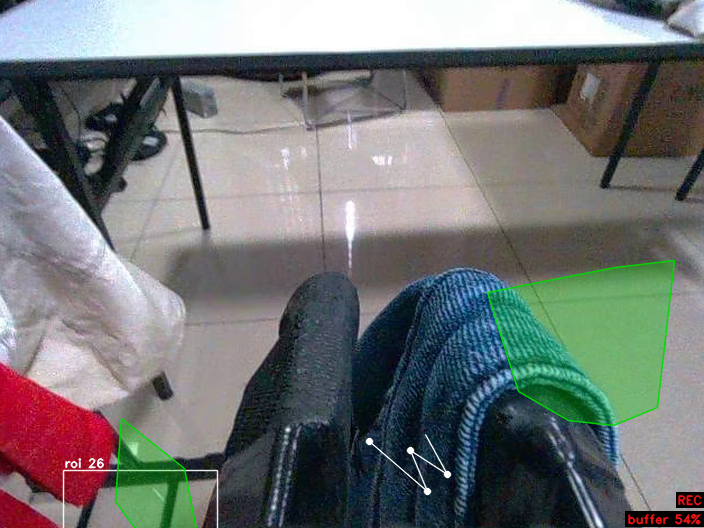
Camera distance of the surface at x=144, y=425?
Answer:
35 in.
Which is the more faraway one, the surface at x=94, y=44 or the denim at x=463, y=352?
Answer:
The surface at x=94, y=44.
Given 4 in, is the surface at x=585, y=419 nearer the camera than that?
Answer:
Yes.
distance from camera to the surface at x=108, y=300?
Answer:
18 in.
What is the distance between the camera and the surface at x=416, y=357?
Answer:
3 in.
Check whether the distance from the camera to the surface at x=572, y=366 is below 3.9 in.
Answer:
Yes.
